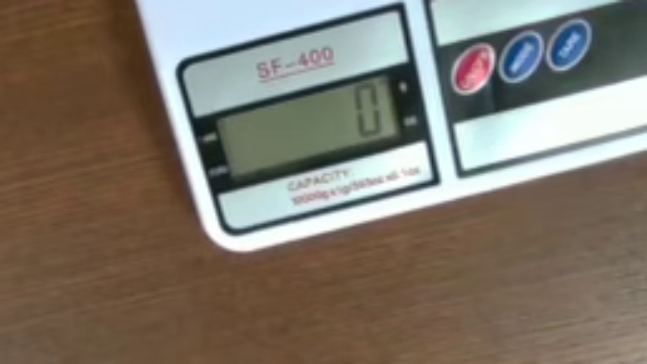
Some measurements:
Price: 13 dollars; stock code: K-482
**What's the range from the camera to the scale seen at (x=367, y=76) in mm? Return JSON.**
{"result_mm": 240}

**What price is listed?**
13 dollars

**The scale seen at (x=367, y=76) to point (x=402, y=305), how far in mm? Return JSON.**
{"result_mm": 80}

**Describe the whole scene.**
A white electronic device with a small grey display and a row of oval buttons sits at an angle on a brown, wood-grained surface. It enters from the top of the view, and the lower part of the picture is bare surface. The image is slightly blurry.

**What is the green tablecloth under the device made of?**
There's no green tablecloth; the surface is brown and looks like wood.

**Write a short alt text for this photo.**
A white digital scale lying tilted on a brown wooden surface.

